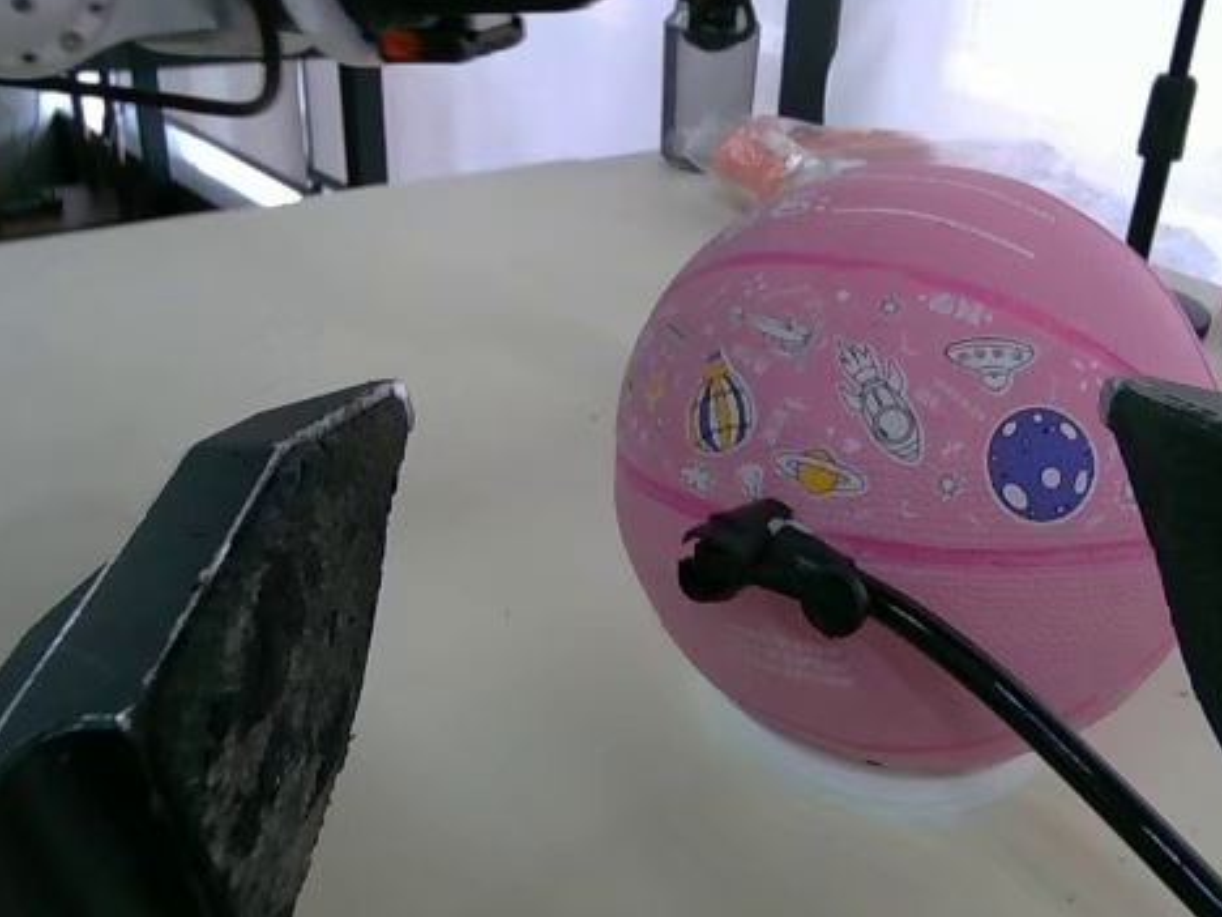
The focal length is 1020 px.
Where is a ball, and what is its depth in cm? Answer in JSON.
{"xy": [907, 463], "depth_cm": 23.3}
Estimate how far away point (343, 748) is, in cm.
8.1
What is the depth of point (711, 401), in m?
0.26
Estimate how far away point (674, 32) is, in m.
0.88
